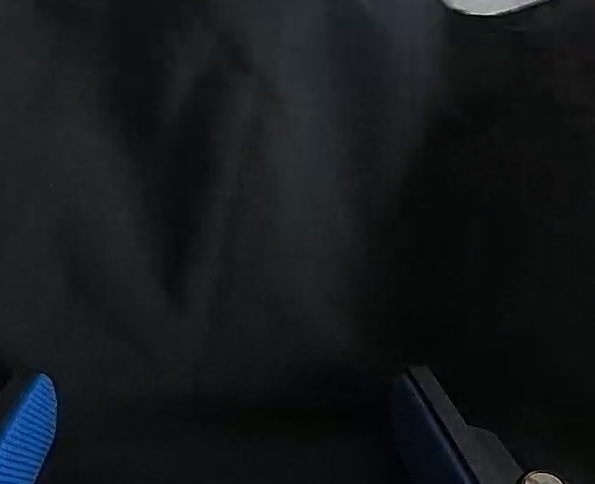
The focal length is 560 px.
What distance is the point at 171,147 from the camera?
0.128 metres

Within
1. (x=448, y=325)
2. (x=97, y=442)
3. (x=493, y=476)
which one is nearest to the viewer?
(x=493, y=476)

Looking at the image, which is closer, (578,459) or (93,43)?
(578,459)

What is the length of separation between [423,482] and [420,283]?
0.050 m

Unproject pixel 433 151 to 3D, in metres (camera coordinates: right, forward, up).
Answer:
(0.037, 0.145, 0.024)

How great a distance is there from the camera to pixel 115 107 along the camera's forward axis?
13.2 cm

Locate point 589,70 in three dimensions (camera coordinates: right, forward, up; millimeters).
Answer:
(88, 143, 49)

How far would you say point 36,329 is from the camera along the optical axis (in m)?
0.108

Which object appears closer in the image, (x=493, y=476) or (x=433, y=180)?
(x=493, y=476)

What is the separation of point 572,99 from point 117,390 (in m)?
0.140

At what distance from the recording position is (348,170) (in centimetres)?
13.7

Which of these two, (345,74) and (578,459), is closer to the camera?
(578,459)

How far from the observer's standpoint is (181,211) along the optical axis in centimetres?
12.2

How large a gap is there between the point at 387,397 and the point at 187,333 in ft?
0.156

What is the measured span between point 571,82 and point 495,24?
40mm

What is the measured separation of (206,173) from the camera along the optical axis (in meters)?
0.124

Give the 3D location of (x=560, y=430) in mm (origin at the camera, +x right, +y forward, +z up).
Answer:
(57, 104, -40)

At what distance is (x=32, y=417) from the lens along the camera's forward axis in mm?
93

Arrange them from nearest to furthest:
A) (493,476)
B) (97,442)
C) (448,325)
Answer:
(493,476), (97,442), (448,325)

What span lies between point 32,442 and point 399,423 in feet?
0.244

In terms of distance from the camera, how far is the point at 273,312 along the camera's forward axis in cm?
12.0

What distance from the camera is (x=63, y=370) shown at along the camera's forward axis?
4.22 inches

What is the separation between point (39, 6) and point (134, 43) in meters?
0.040
